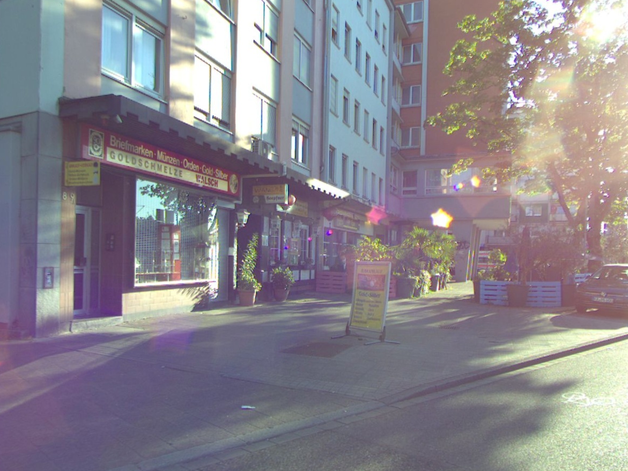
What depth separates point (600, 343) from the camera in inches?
422

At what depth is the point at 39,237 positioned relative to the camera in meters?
8.18

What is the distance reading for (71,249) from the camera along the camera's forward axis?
8808 millimetres

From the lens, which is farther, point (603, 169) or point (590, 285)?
point (603, 169)

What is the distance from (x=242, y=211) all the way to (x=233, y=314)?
128 inches

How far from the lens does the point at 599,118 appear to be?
23.0 metres

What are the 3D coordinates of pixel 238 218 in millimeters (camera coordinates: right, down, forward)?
(-2082, -471, 14538)

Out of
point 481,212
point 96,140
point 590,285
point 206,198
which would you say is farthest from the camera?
point 481,212

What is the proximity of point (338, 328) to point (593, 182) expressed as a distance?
56.0ft

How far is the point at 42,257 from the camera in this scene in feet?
27.0

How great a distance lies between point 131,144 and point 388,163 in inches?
993

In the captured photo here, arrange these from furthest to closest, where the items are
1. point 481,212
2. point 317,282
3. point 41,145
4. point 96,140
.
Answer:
1. point 481,212
2. point 317,282
3. point 96,140
4. point 41,145

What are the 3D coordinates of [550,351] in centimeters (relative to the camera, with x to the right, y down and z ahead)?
(378, 182, 926)

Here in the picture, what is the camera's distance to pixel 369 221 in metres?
29.7

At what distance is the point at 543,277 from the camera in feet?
71.6

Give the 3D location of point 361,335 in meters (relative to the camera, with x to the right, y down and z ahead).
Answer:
(0.85, 1.81, 10.15)

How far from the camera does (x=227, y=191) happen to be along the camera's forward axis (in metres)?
14.0

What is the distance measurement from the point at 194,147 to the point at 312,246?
971 centimetres

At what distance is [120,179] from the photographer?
10297 mm

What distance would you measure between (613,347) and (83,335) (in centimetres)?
926

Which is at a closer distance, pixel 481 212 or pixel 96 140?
pixel 96 140

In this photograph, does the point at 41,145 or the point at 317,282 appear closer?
the point at 41,145

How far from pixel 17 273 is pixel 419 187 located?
3211 centimetres
